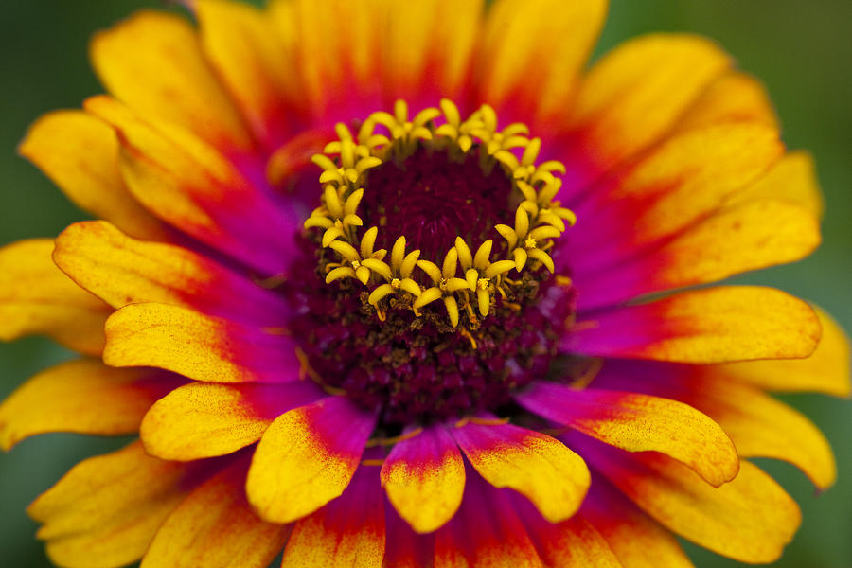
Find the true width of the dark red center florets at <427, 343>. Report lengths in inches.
~0.8 inches
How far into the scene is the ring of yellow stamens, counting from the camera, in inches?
~3.6 inches
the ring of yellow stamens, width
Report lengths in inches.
~0.8 inches
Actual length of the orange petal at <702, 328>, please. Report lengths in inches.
~0.7 inches
